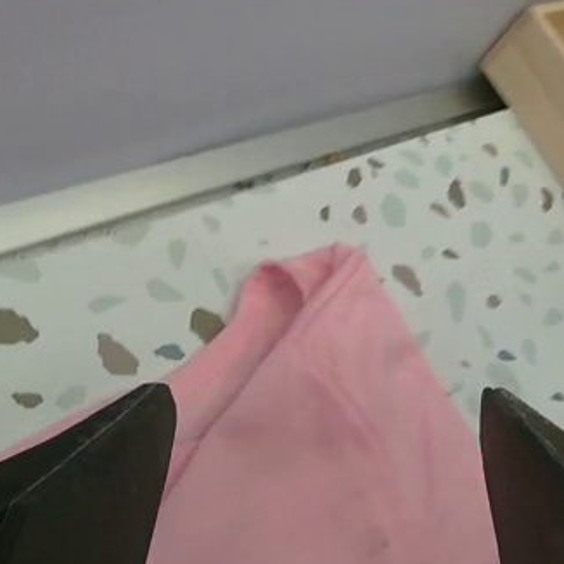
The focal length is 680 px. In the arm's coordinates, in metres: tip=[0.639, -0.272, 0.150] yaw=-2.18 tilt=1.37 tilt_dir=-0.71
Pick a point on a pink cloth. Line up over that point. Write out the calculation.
Pink cloth: at (322, 561)
Spot straight below the gripper: (185, 508)
Error right in the picture ≈ 0.057 m
Error up in the picture ≈ -0.015 m
Picture right, in the arm's axes = (cos(yaw), sin(yaw)) = (cos(-2.18), sin(-2.18)) = (-0.572, -0.820)
Picture up, in the arm's axes = (-sin(yaw), cos(yaw)) = (0.820, -0.572)
Move = error right · picture right + error up · picture up = 0.057 · (-0.572, -0.820) + (-0.015) · (0.820, -0.572) = (-0.045, -0.038) m
Target = tip + move = (0.639, -0.272) + (-0.045, -0.038) = (0.594, -0.310) m
Length of the move = √((-0.045)² + (-0.038)²) = 0.059 m
Lined up to begin with (within 0.02 m)? 0.059 ≥ 0.02, so no
